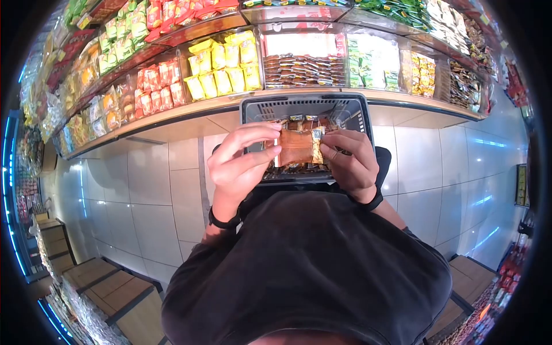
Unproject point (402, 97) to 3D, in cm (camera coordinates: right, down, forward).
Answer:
(55.5, -31.6, 54.4)

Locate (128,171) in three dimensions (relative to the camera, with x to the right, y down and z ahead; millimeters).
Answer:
(-1336, -9, 1274)

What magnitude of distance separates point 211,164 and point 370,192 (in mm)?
289

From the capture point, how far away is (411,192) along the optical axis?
3.488ft

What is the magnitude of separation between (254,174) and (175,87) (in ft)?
1.861

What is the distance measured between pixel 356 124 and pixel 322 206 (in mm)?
468

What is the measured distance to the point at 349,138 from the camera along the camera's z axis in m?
0.209

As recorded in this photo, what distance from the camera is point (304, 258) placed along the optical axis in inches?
8.46

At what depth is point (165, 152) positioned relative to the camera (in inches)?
48.47

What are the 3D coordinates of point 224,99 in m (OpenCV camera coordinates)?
(-0.168, -0.270, 0.596)

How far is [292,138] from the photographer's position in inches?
9.04

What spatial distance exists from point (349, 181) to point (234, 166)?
0.171 metres

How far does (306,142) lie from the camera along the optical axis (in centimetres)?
22.8

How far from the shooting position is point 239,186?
0.250 metres

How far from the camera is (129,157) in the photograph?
4.149 feet

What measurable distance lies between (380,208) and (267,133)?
0.285 meters

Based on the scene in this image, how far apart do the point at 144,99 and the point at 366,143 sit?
803 millimetres

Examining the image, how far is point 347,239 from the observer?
233 mm
